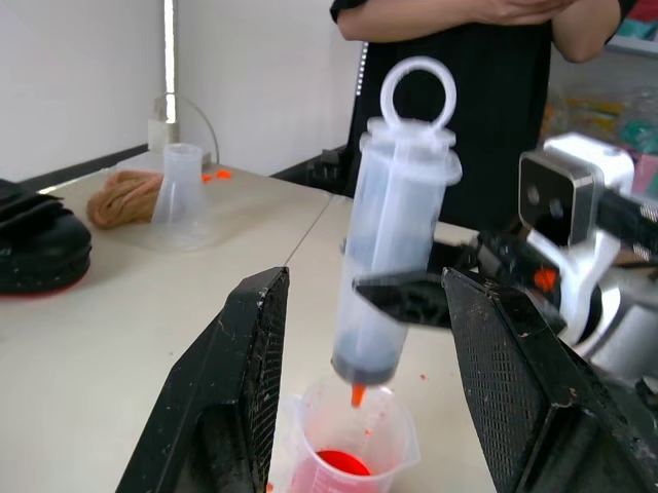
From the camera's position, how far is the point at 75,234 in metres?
0.433

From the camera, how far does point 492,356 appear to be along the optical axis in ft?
0.246

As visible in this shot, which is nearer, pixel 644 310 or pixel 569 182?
pixel 569 182

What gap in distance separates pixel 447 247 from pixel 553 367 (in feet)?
0.574

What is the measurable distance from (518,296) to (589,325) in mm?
178

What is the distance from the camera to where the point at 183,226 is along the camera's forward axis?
1.735 feet

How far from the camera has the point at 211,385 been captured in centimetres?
6.1

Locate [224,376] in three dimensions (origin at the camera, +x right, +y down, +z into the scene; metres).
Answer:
(-0.017, 0.020, 0.062)

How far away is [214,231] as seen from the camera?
58.5cm

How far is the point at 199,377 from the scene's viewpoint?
0.207 feet

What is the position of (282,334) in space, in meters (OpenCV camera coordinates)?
(-0.011, 0.019, 0.089)

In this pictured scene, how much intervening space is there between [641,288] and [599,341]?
1.47 inches

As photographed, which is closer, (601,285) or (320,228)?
(601,285)

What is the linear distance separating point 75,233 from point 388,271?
0.391 m

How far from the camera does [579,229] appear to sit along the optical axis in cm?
18.6

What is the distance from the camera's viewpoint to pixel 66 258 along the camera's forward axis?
412 millimetres

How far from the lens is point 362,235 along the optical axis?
189 mm

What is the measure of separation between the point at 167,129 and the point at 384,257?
0.655 meters

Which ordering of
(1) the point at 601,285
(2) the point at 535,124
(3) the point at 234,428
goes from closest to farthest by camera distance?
1. (3) the point at 234,428
2. (1) the point at 601,285
3. (2) the point at 535,124

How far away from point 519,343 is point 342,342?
159mm

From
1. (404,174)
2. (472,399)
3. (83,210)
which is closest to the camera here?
(472,399)

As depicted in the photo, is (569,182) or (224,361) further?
(569,182)

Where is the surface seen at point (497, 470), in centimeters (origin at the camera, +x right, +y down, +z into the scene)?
(2.9, 3.9, 7.1)
